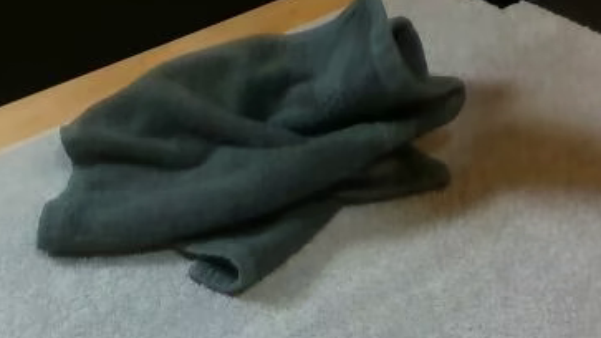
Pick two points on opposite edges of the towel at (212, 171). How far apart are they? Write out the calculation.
Actual size ≈ 28.7 cm
Endpoints: (49, 255), (426, 62)
Apparent size = sqrt((426 - 49)^2 + (255 - 62)^2) = 424 px
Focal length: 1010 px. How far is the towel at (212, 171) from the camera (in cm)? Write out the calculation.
Depth = focal length * actual size / apparent size = 1010 * 28.7 / 424 = 68.4 cm
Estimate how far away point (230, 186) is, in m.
0.611
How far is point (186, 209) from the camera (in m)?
0.620
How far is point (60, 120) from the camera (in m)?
0.729
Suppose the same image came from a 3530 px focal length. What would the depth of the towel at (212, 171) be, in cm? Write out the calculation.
Depth = focal length * actual size / apparent size = 3530 * 28.7 / 424 = 238.9 cm
